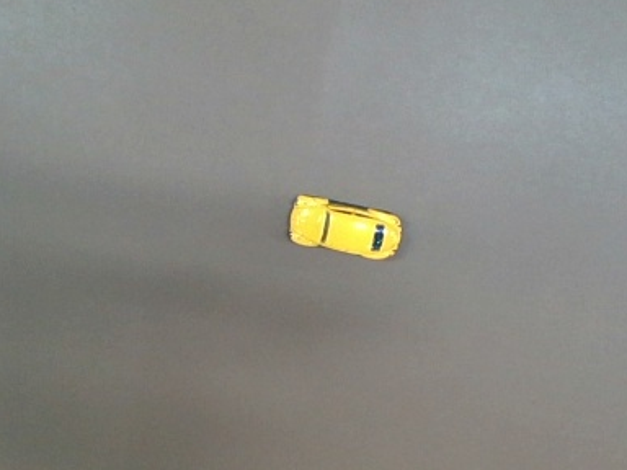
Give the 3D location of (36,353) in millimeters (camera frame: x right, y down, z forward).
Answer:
(-292, 127, 696)

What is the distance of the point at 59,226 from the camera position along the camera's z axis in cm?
67.1

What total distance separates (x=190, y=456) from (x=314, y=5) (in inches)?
18.83

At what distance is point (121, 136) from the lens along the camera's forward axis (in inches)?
25.47

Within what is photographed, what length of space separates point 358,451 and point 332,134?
32.7 centimetres

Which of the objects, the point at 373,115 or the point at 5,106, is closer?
the point at 373,115

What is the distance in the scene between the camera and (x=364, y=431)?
0.65 meters

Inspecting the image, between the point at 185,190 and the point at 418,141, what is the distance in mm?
235

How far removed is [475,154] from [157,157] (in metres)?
0.31

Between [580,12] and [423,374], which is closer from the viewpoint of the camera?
[580,12]

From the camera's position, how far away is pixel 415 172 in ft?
1.98

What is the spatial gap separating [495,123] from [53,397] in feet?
1.78

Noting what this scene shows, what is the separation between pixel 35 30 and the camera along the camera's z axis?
2.118 ft

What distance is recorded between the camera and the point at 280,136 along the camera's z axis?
62.2cm

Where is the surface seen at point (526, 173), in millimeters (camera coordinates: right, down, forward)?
(202, -58, 585)

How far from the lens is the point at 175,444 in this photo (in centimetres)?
68.6

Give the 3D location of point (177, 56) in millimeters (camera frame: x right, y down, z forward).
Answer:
(-128, -170, 626)

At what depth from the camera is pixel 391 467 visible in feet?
2.13

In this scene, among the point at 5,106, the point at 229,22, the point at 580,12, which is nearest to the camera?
the point at 580,12

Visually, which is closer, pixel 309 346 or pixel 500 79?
pixel 500 79

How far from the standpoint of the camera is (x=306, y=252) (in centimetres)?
63.4

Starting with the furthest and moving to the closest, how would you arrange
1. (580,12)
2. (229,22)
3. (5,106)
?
(5,106) > (229,22) > (580,12)

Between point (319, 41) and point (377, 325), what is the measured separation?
11.02 inches
